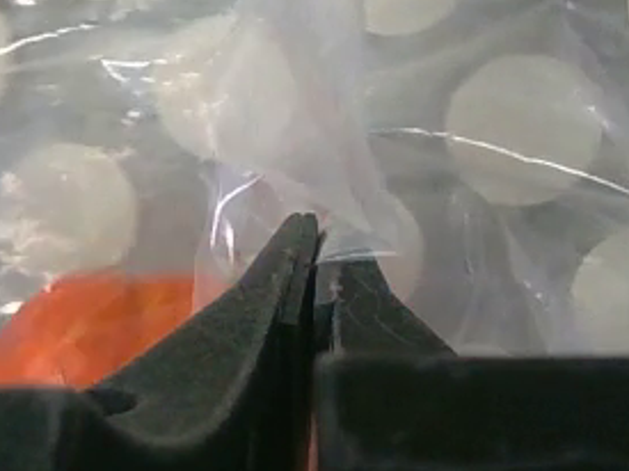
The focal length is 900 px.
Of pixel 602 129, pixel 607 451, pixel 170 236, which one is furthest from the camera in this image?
pixel 170 236

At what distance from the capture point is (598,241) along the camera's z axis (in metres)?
0.17

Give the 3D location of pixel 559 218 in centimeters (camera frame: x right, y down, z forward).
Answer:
(4.8, -0.3, 17.5)

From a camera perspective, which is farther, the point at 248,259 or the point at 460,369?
the point at 248,259

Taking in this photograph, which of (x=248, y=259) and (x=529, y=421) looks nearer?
(x=529, y=421)

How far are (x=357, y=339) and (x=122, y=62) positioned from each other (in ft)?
0.35

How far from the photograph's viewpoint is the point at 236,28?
175 mm

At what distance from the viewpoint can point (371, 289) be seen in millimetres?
110

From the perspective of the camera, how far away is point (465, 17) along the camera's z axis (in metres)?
0.17

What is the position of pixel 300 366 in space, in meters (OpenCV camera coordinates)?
(-0.001, 0.013, 0.092)

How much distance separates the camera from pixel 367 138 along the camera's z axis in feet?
0.58

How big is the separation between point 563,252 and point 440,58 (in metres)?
0.04

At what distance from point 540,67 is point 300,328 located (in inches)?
3.57

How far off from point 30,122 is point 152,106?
1.04 inches

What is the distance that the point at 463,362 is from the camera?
3.6cm

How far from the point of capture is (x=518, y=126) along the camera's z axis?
17.1 cm

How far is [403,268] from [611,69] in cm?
5.6

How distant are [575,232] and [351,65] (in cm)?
5.5

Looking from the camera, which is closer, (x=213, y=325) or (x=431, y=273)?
(x=213, y=325)

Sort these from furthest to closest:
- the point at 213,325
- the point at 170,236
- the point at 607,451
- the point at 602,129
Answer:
the point at 170,236, the point at 602,129, the point at 213,325, the point at 607,451

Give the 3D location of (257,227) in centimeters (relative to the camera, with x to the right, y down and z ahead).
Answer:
(-1.1, -0.2, 18.1)

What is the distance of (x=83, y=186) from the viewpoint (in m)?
0.19

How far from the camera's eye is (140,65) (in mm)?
180
